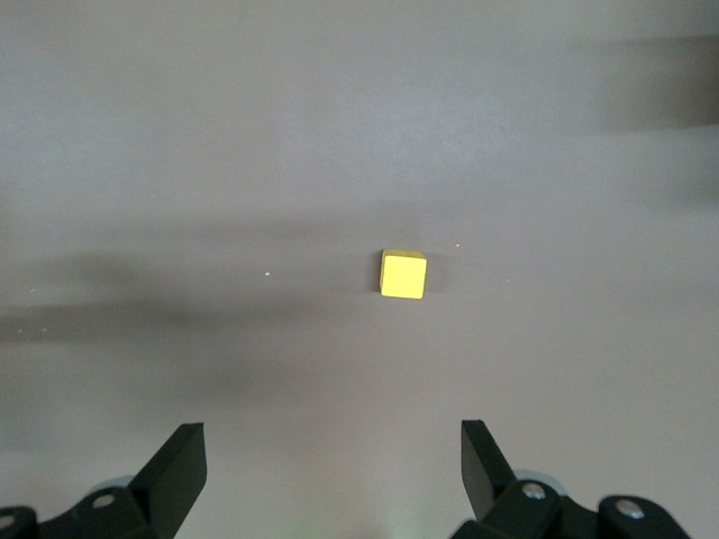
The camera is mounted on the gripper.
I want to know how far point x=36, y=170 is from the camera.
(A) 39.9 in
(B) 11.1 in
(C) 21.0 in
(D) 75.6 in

C

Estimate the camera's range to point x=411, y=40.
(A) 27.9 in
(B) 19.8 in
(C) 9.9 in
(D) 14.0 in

B

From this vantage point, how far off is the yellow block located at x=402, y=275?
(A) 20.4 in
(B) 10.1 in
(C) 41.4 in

A

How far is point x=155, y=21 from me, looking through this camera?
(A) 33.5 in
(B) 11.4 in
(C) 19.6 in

C

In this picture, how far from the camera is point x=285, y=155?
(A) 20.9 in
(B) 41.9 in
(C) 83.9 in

A

